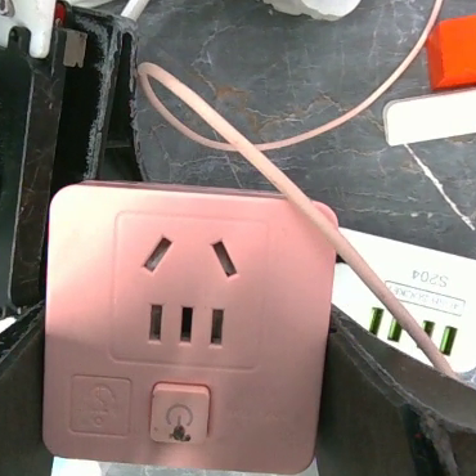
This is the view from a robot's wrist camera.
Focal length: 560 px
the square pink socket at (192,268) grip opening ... 58 mm
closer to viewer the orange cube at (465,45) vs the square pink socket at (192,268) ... the square pink socket
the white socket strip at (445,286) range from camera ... 236 mm
